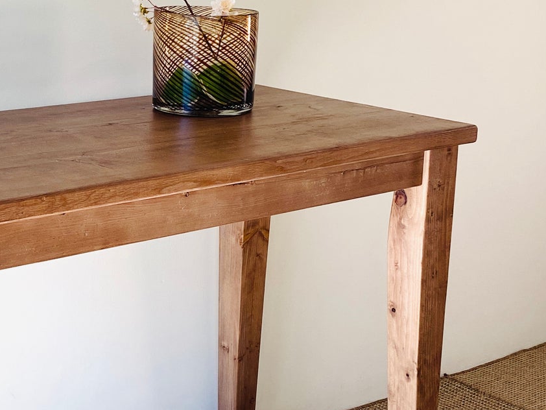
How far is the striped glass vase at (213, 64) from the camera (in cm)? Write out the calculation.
Edge pixels: (205, 6), (205, 115)
Physical span ≈ 18.0 cm
Span in pixels = 115 − 6 = 109 px
Focal length ≈ 1070 px
Distance from the camera = focal length × physical span / span in pixels = 1070 × 18.0 / 109 = 176.7 cm
